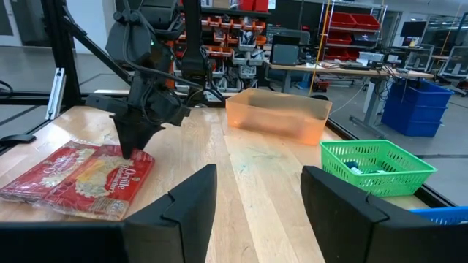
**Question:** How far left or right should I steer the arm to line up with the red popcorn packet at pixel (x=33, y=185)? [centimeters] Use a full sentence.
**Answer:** The horizontal offset in the image from the tool tip to the red popcorn packet at pixel (x=33, y=185) is 30.6 centimeters left.

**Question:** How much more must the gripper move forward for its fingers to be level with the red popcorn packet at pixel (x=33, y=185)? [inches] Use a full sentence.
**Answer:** In the gripper's forward direction, the gap from the tips to the red popcorn packet at pixel (x=33, y=185) measures 7.7 inches.

